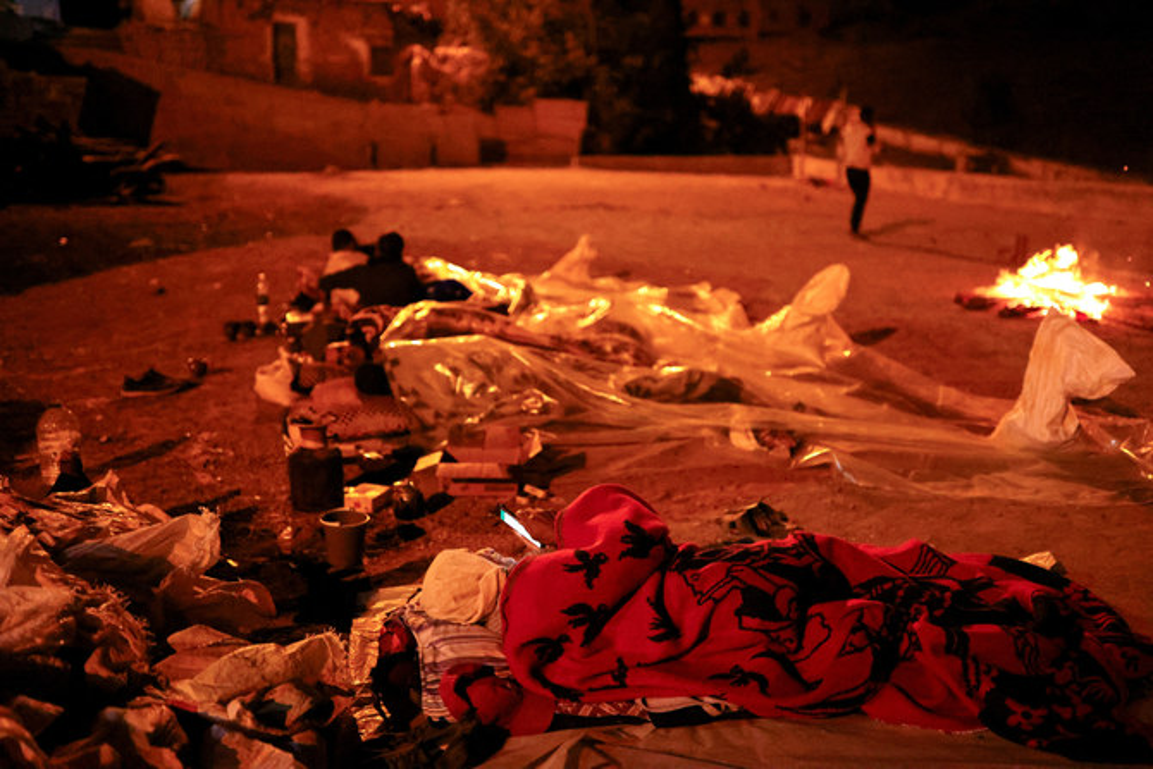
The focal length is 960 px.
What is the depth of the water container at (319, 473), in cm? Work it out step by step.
Endpoints: (316, 424), (315, 513)
Physical size: about 41.3 cm
Size in the image = sqrt((316 - 315)^2 + (513 - 424)^2) = 89 px
Depth = focal length * physical size / size in the image = 960 * 41.3 / 89 = 445.5 cm
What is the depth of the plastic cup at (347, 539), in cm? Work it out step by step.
Endpoints: (344, 507), (344, 571)
Physical size: about 25.7 cm
Size in the image = 571 - 507 = 64 px
Depth = focal length * physical size / size in the image = 960 * 25.7 / 64 = 385.5 cm
